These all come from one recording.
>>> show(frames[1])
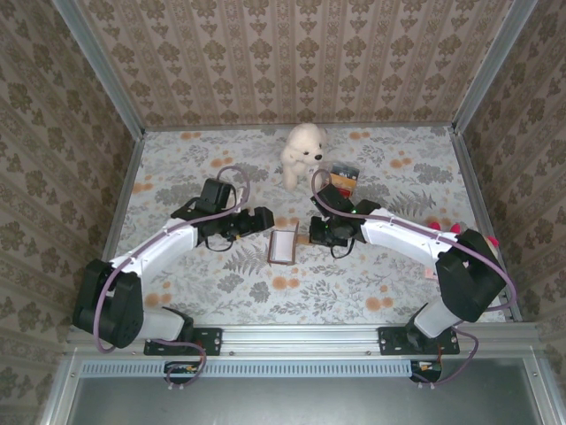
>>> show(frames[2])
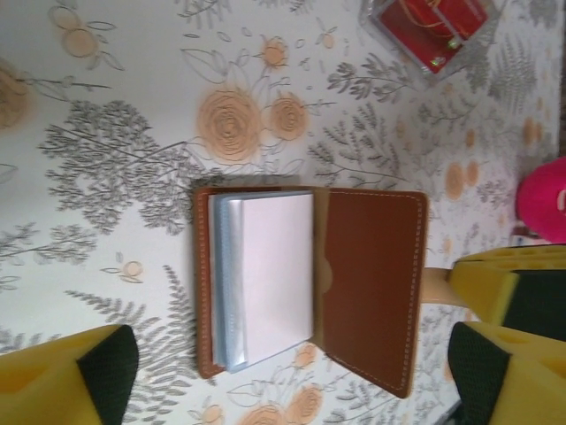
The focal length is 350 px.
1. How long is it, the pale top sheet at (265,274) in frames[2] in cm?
9.2cm
